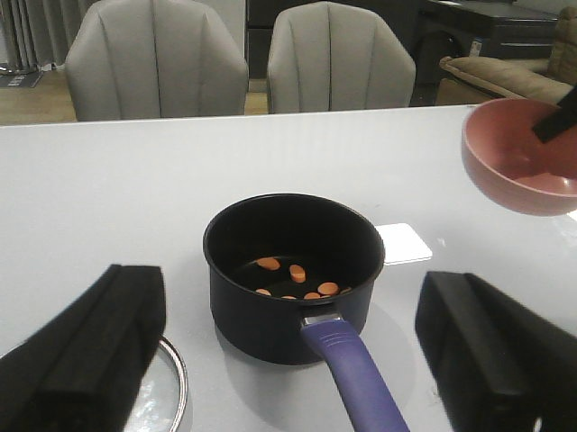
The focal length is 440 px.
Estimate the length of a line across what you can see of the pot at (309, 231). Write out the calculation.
True span ≈ 13.8 cm
Edges: (218, 328), (367, 309)
Span in the image = sqrt((367 - 218)^2 + (328 - 309)^2) = 150 px
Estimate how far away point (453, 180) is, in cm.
73.8
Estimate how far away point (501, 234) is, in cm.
60.2
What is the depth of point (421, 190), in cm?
70.0
